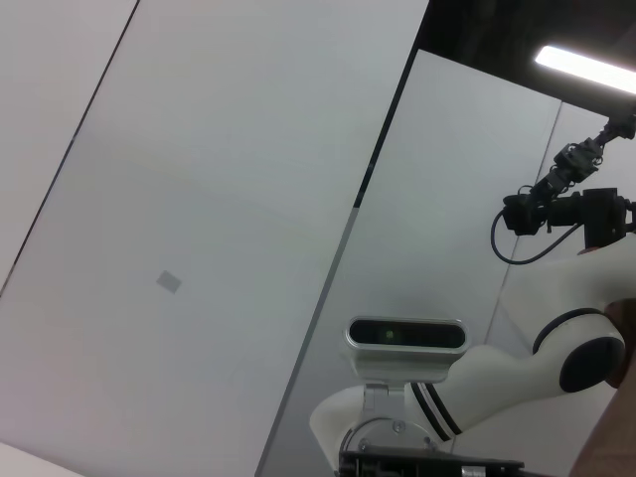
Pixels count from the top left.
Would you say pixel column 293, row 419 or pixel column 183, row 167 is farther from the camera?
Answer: pixel column 293, row 419
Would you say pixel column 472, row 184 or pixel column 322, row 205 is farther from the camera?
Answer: pixel column 472, row 184
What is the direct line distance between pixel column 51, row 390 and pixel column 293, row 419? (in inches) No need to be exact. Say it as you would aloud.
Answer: twenty-five inches
